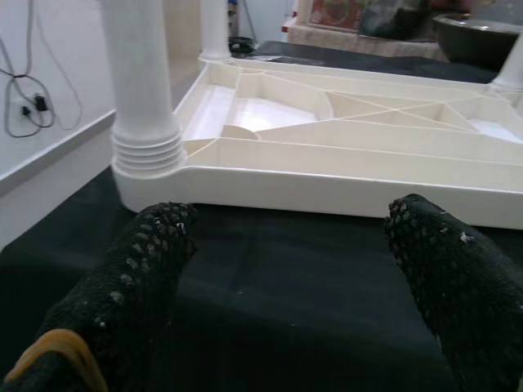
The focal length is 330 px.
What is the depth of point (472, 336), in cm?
6.4
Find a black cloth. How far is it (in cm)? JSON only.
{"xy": [295, 301], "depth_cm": 17.8}
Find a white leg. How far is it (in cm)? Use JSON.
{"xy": [211, 24], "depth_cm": 46.4}
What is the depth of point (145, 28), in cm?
18.2
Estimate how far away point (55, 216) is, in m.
0.226
